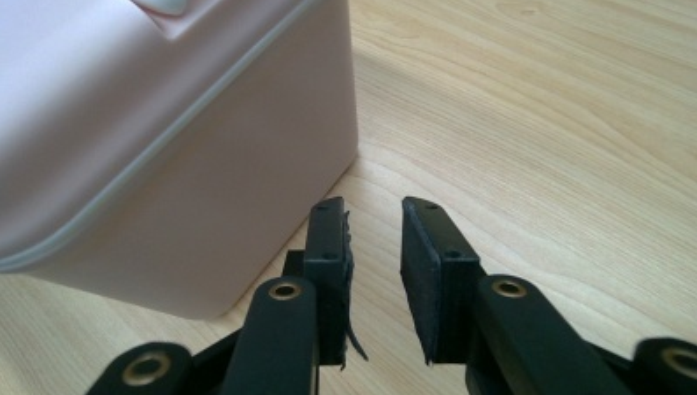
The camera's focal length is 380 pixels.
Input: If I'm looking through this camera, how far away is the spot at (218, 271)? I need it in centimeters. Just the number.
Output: 17.5
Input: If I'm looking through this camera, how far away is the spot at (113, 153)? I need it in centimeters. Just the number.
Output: 9.8
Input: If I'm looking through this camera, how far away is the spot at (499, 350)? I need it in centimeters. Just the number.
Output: 6.1
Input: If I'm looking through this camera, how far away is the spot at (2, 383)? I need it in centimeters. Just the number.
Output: 20.3
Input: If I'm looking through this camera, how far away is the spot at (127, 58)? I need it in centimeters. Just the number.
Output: 9.4
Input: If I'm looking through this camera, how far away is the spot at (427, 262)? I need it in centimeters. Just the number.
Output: 8.1
